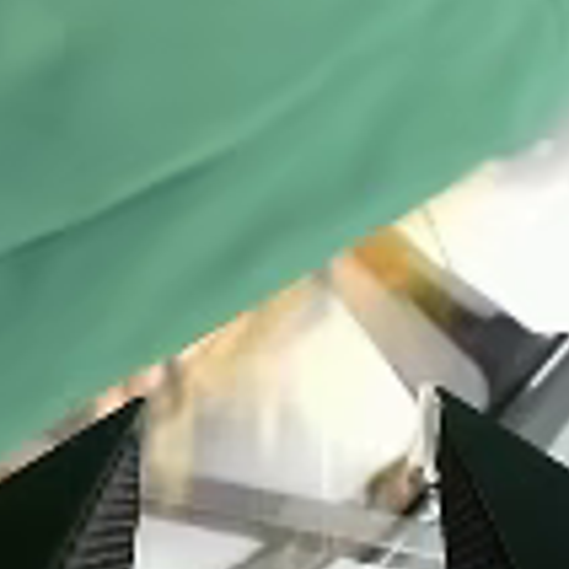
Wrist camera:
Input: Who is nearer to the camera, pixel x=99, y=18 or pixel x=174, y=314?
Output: pixel x=99, y=18
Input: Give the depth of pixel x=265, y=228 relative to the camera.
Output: about 34.2 cm
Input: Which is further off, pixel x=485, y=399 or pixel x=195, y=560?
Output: pixel x=485, y=399
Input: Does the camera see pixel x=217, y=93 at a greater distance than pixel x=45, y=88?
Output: yes
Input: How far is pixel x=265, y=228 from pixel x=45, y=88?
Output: about 10.6 cm
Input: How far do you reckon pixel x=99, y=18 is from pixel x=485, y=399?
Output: about 38.4 cm
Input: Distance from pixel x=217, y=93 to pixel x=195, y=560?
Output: about 20.7 cm
